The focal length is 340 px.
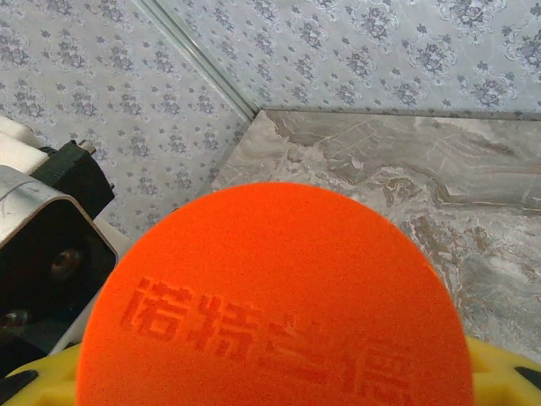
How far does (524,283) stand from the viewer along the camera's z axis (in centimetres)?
34.6

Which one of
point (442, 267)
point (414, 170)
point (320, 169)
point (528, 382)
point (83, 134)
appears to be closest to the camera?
point (528, 382)

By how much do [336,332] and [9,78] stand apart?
2.352ft

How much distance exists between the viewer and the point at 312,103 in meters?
0.703

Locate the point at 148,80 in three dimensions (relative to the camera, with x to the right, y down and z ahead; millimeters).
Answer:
(-253, -255, 709)

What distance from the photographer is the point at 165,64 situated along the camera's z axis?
722mm

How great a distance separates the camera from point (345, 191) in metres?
0.546

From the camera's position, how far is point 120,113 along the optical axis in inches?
27.09

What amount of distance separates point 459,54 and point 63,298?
0.485 metres

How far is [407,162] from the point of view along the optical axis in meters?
0.505

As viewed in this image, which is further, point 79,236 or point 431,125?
point 431,125

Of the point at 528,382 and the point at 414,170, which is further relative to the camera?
the point at 414,170

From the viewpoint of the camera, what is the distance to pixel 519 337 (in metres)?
0.327

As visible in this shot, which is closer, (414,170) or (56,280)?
(56,280)

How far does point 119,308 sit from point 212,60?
2.600 ft

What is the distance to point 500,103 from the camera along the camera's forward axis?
0.449 meters

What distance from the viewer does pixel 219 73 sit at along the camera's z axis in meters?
0.786

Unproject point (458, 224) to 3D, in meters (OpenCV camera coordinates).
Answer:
(0.230, 0.026, 0.416)

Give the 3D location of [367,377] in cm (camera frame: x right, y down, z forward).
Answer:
(1.4, 2.5, 4.9)

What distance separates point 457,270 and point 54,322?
16.00 inches

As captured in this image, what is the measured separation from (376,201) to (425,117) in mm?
159

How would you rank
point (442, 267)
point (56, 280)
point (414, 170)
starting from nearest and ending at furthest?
point (56, 280), point (442, 267), point (414, 170)

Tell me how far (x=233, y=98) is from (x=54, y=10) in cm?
38.4
